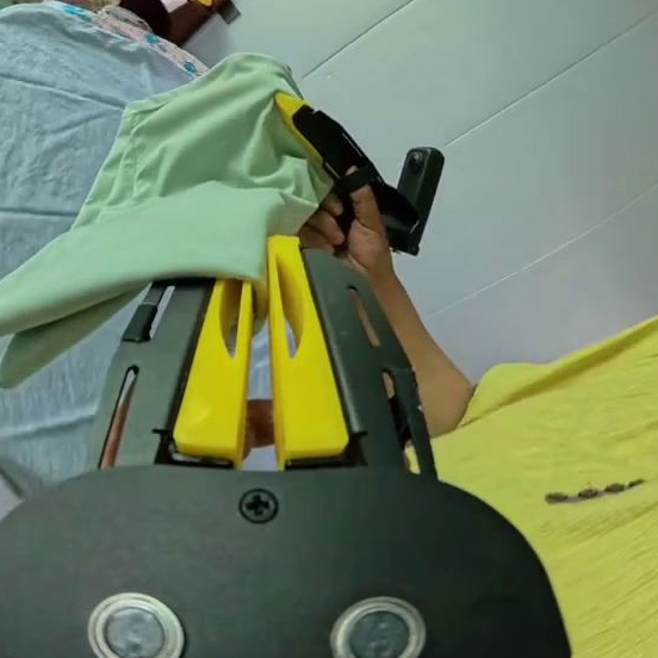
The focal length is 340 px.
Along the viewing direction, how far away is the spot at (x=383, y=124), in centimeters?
122.0 centimeters
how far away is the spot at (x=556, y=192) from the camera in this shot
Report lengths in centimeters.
115.6 centimeters
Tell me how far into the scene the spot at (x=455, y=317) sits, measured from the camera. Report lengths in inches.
58.6 inches
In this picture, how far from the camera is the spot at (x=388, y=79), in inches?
44.4 inches
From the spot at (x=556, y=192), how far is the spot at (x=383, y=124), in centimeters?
77.7 centimeters
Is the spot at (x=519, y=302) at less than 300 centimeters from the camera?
yes
